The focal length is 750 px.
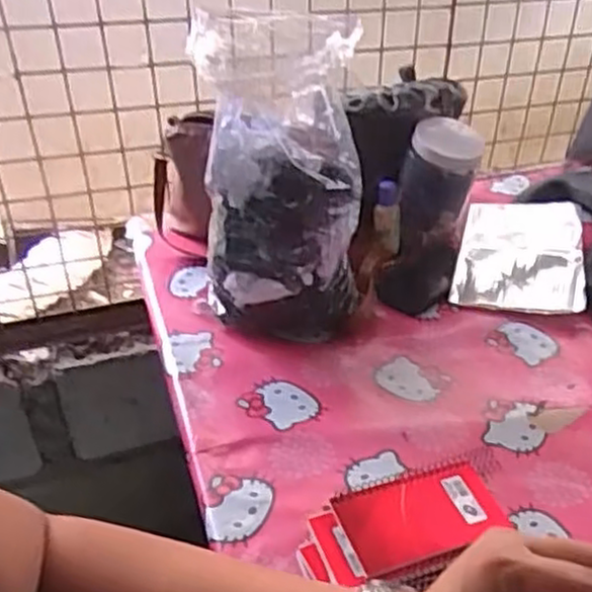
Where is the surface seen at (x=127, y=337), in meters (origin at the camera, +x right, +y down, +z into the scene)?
(-0.262, 0.071, 1.221)

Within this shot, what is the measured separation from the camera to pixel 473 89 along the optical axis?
1.22 m

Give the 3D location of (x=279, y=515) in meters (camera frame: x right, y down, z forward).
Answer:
(-0.015, 0.208, 0.691)

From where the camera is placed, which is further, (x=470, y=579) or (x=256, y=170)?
(x=256, y=170)

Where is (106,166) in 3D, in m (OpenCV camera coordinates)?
(-0.252, -0.168, 1.098)

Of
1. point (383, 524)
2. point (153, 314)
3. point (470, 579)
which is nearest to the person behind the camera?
point (470, 579)

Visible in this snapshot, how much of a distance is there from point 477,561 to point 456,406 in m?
0.52

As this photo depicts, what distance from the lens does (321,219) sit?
833mm

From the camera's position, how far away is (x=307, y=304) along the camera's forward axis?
0.88 m

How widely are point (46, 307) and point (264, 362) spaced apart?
461 mm

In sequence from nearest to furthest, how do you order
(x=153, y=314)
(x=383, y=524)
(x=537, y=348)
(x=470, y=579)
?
1. (x=470, y=579)
2. (x=383, y=524)
3. (x=537, y=348)
4. (x=153, y=314)

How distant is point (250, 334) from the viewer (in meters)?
0.92

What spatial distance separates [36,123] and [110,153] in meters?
0.09

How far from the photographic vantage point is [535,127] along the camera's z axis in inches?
50.58

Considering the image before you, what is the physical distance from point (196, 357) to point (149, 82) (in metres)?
0.39

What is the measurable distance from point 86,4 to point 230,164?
0.32 metres

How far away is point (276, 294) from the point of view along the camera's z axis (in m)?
0.87

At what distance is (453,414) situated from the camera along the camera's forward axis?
0.81 metres

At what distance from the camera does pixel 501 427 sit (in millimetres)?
779

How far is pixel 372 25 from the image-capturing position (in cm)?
110.1

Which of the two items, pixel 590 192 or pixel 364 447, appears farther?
pixel 590 192

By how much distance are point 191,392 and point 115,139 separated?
0.42 meters

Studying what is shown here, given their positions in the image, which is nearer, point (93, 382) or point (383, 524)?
point (383, 524)
